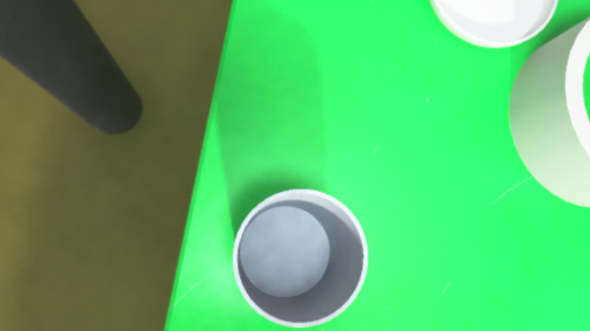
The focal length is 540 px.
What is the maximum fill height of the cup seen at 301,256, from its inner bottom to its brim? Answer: 59 mm.
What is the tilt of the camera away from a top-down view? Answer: 9°.
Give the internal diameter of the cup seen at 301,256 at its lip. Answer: 44 mm.
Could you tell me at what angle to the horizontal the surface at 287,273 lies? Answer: 0°.
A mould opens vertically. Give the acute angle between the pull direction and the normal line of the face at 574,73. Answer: 0°.
